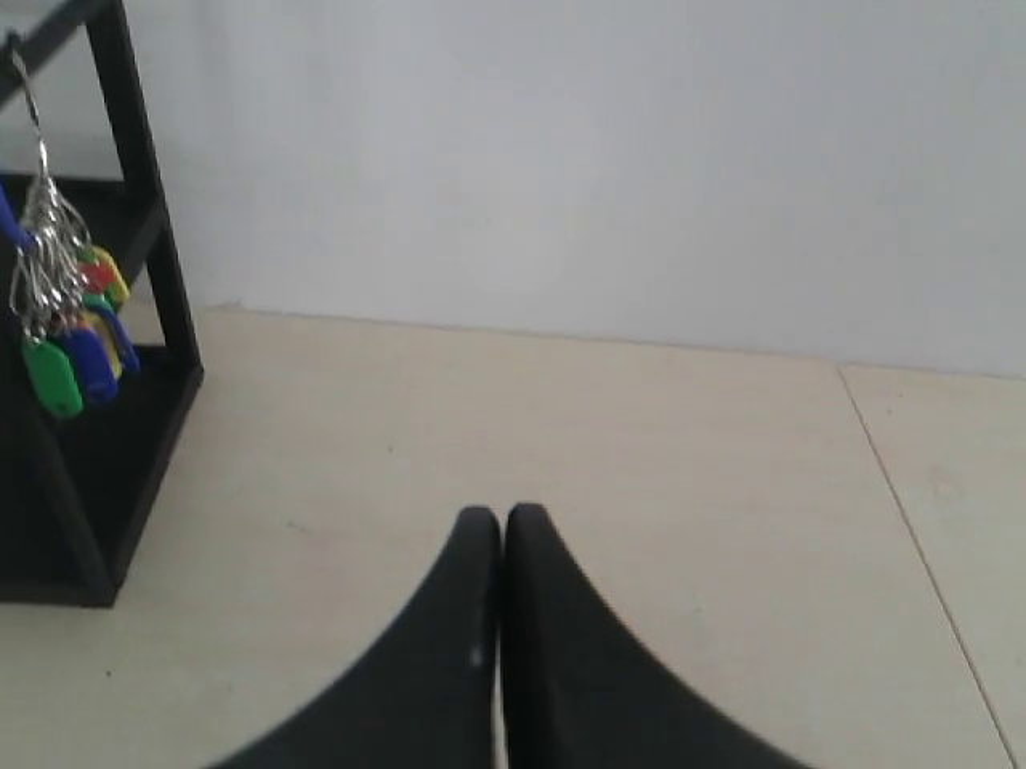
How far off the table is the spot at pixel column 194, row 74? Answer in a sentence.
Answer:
The spot at pixel column 194, row 74 is 23.8 centimetres above the table.
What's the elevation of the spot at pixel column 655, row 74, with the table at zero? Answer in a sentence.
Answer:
Relative to the table, the height of the spot at pixel column 655, row 74 is 27.5 centimetres.
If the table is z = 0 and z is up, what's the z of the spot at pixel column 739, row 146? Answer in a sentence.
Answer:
Relative to the table, the height of the spot at pixel column 739, row 146 is 22.3 centimetres.
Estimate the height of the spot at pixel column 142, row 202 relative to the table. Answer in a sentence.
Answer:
Relative to the table, the height of the spot at pixel column 142, row 202 is 18.7 centimetres.
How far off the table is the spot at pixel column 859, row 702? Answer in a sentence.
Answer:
The spot at pixel column 859, row 702 is 0.0 centimetres above the table.
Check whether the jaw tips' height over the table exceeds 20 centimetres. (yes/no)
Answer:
Yes.
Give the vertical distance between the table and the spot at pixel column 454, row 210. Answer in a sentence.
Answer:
The spot at pixel column 454, row 210 is 13.9 centimetres above the table.
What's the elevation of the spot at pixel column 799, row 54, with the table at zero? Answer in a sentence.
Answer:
Measured up from the table, the spot at pixel column 799, row 54 is at 30.0 centimetres.
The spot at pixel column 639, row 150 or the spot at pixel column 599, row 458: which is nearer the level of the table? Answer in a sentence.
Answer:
Of the spot at pixel column 639, row 150 and the spot at pixel column 599, row 458, the spot at pixel column 599, row 458 is lower.
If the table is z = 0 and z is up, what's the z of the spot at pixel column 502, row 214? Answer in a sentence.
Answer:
The spot at pixel column 502, row 214 is 13.9 centimetres above the table.
